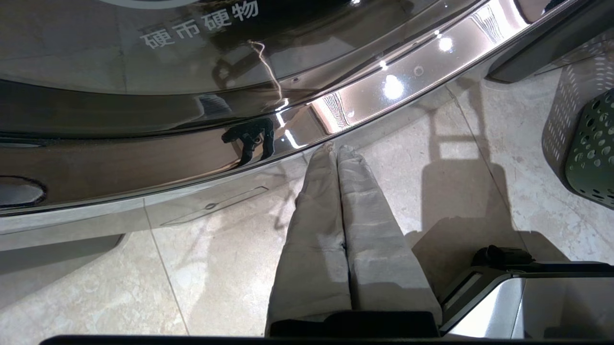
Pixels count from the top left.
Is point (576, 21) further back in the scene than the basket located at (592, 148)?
no
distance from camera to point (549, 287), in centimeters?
36.1 cm
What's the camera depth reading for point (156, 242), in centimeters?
62.2 cm
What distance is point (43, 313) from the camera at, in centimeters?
60.6 cm
